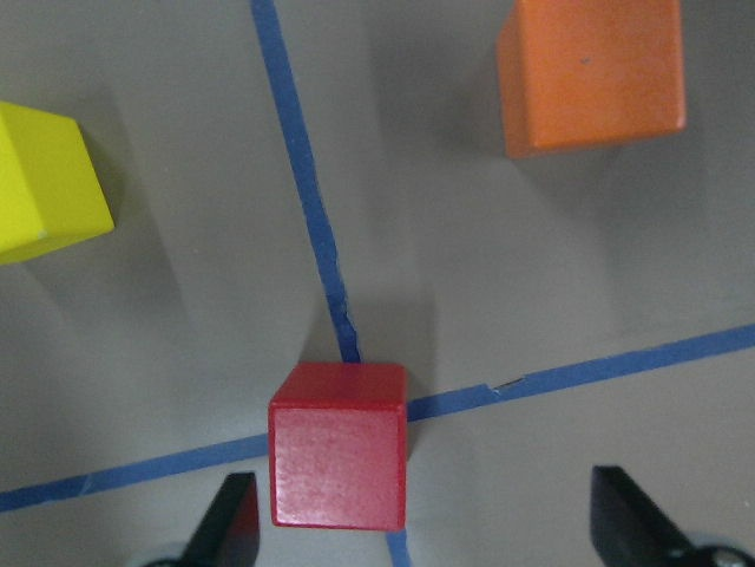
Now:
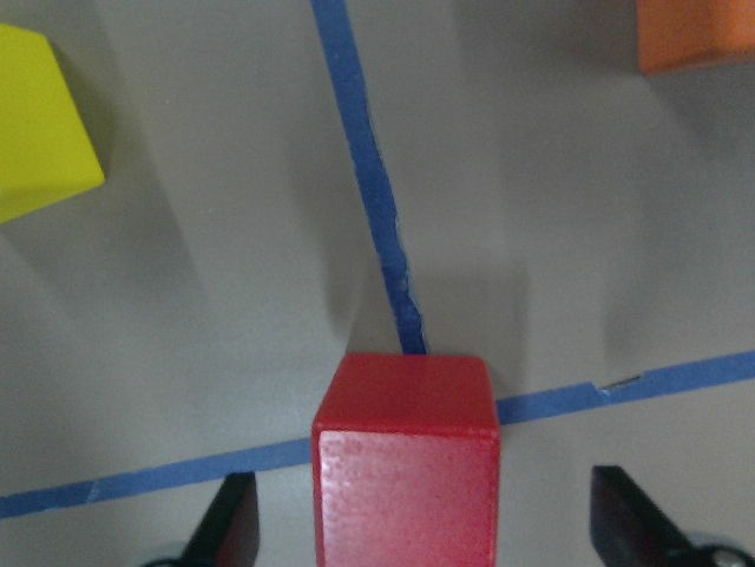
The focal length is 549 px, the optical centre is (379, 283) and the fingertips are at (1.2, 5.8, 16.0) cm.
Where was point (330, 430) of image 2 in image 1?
[282, 408]
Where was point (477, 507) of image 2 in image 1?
[390, 463]
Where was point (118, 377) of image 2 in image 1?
[114, 385]
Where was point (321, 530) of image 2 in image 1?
[274, 487]
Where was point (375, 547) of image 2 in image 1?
[315, 499]
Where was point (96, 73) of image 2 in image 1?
[111, 148]
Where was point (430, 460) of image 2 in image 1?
[355, 428]
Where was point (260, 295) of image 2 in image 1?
[232, 317]
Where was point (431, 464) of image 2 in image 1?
[355, 431]
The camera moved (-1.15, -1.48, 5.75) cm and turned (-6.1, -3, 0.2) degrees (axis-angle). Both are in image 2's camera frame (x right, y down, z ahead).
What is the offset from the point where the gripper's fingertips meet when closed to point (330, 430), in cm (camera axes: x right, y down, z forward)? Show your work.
In image 1: (282, 408)
Lens distortion: small
Corrected for the turn = (282, 408) rotated by (6.1, 3, -0.2) degrees = (313, 347)
Disparity in y = 347 - 430 = -83 px
Pixels from centre = 347 - 283 = 64 px
Depth = (focal length × move down - pixels from centre × move ahead) / disparity = (549 × (-1.48) - 64 × 5.75) / (-83) = (-812.52 - 368) / (-83) = -1180.52 / (-83) = 14.2 cm
Right of the camera = (x - centre x) × depth / focal length = (330 - 379) × 14.2 / 549 = -1.3 cm
Down from the camera = (y - centre y) × depth / focal length = (430 - 283) × 14.2 / 549 = 3.8 cm
Offset = (right, down, depth) - fingertips = (-1.3, 3.8, 14.2) - (1.2, 5.8, 16.0) = (-2.5, -2.0, -1.8) cm
Is that point where the fingertips would close? no
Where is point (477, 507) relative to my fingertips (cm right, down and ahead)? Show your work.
In image 1: (390, 463)
Lens distortion: small
Corrected for the turn = (390, 463) rotated by (6.1, 3, -0.2) degrees = (419, 400)
Disparity in y = 400 - 507 = -107 px
Pixels from centre = 400 - 283 = 117 px
Depth = (focal length × move down - pixels from centre × move ahead) / disparity = (549 × (-1.48) - 117 × 5.75) / (-107) = (-812.52 - 672.75) / (-107) = -1485.27 / (-107) = 13.9 cm
Right of the camera = (x - centre x) × depth / focal length = (477 - 379) × 13.9 / 549 = 2.5 cm
Down from the camera = (y - centre y) × depth / focal length = (507 - 283) × 13.9 / 549 = 5.7 cm
Offset = (right, down, depth) - fingertips = (2.5, 5.7, 13.9) - (1.2, 5.8, 16.0) = (1.3, -0.1, -2.1) cm
Is that point where the fingertips would close? yes
